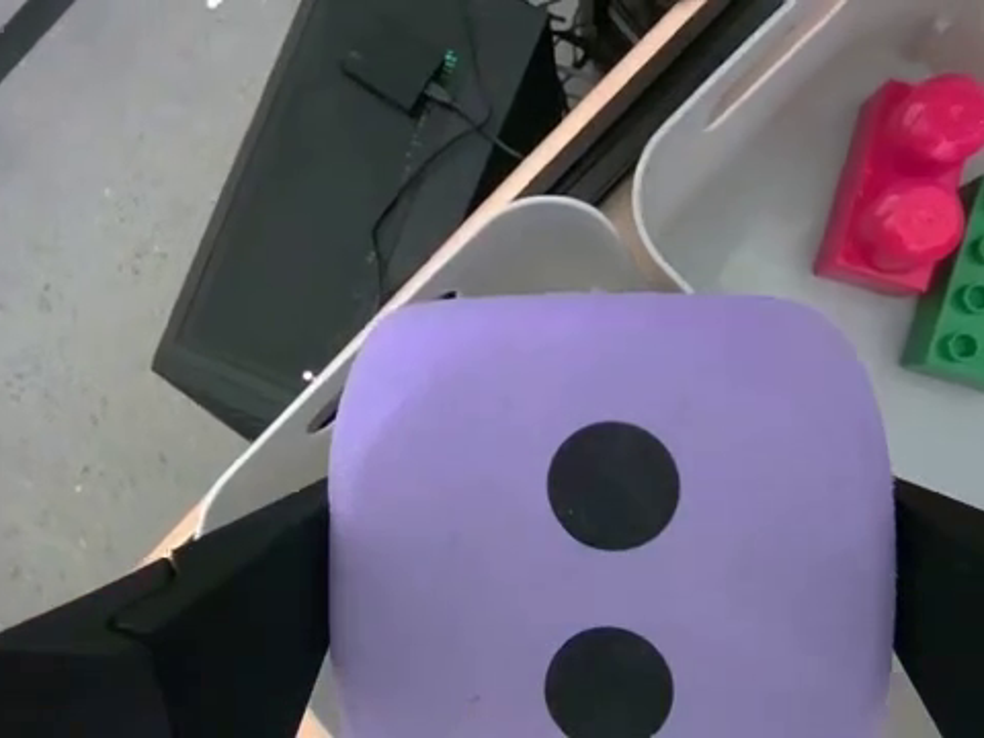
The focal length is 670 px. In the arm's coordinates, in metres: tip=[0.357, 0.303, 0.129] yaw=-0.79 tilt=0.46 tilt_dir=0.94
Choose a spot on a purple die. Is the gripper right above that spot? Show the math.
Purple die: at (611, 513)
Where the gripper would land: (595, 491)
Gap right in the image ≈ 0.002 m
Gap up in the image ≈ -0.001 m
Image right, in the arm's axes = (cos(yaw), sin(yaw)) = (cos(-0.79), sin(-0.79)) = (0.704, -0.710)
Image up, in the arm's axes = (-sin(yaw), cos(yaw)) = (0.710, 0.704)
Move = gap right × image right + gap up × image up = 0.002 × (0.704, -0.710) + (-0.001) × (0.710, 0.704) = (0.001, -0.002) m
Target = tip + move = (0.357, 0.303) + (0.001, -0.002) = (0.358, 0.301) m
Length of the move = √(0.001² + (-0.002)²) = 0.002 m
Lined up (within 0.02 m)? 0.002 < 0.02, so yes
